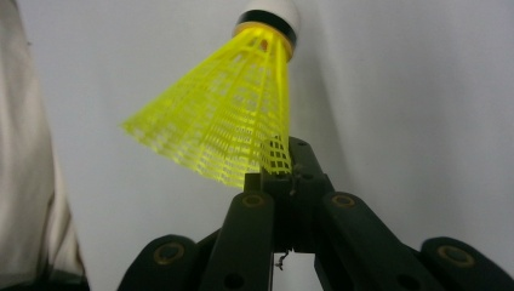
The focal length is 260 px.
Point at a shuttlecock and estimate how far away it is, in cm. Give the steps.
Position in the image: (212, 124)
Endpoints: (203, 61), (287, 150)
Size in the image = sqrt((287 - 203)^2 + (150 - 61)^2) = 122 px
Actual size ≈ 4.1 cm
Distance from the camera = focal length * actual size / size in the image = 260 * 4.1 / 122 = 8.7 cm
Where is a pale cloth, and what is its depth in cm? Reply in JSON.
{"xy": [38, 240], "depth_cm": 23.9}
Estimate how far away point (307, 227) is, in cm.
8.1
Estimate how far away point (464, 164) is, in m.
0.144
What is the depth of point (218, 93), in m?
0.087
